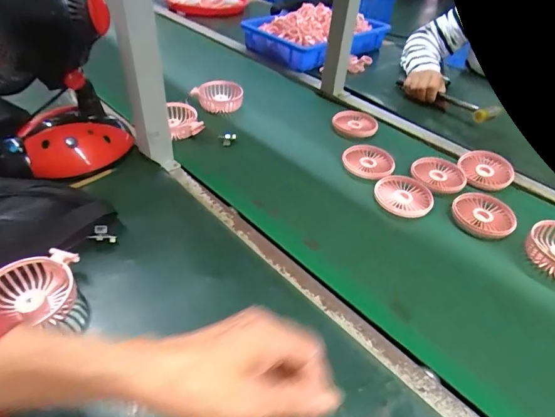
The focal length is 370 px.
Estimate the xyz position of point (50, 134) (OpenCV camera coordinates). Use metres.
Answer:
(-0.331, -0.107, 0.541)

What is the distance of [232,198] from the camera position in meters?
0.624

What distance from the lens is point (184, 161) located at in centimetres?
65.2

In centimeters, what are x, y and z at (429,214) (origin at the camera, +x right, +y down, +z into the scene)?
(22.8, 0.9, 55.5)

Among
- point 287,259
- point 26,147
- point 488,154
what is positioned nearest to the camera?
point 287,259

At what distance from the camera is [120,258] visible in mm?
454

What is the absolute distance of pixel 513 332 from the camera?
42.3cm

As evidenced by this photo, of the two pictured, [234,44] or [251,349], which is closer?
[251,349]

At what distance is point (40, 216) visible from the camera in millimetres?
431

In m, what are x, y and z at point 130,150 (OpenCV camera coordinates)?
(-0.238, -0.094, 0.598)

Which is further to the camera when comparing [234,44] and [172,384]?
[234,44]

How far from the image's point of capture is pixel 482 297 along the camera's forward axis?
45.2 centimetres

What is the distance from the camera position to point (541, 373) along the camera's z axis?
0.394 m

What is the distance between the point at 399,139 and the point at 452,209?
0.197m

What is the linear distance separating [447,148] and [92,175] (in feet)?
1.999

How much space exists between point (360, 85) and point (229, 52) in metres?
0.347

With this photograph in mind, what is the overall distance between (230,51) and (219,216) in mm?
613

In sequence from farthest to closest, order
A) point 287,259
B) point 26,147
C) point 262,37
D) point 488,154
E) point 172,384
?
1. point 262,37
2. point 488,154
3. point 26,147
4. point 287,259
5. point 172,384

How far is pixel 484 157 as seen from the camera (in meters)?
0.647

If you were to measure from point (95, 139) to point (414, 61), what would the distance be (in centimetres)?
74.0

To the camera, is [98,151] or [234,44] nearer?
[98,151]

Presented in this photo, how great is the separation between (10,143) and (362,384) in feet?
1.833

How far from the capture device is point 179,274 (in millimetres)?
464
